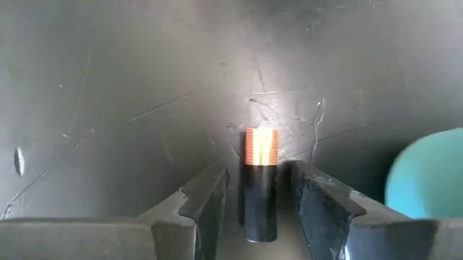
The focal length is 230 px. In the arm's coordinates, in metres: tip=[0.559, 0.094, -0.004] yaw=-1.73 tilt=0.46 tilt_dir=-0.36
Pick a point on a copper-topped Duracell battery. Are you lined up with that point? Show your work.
Copper-topped Duracell battery: pixel (261, 136)
Where the gripper would land: (255, 170)
Error right in the image ~ 0.000 m
Error up in the image ~ 0.015 m
Image right, in the arm's axes = (cos(yaw), sin(yaw)) = (cos(-1.73), sin(-1.73)) = (-0.159, -0.987)
Image up, in the arm's axes = (-sin(yaw), cos(yaw)) = (0.987, -0.159)
Move = error right * image right + error up * image up = 0.000 * (-0.159, -0.987) + 0.015 * (0.987, -0.159) = (0.015, -0.002) m
Target = tip + move = (0.559, 0.094) + (0.015, -0.002) = (0.574, 0.092) m
Length of the move = sqrt(0.015**2 + (-0.002)**2) = 0.015 m
Lined up (within 0.02 m)? 0.015 < 0.02, so yes
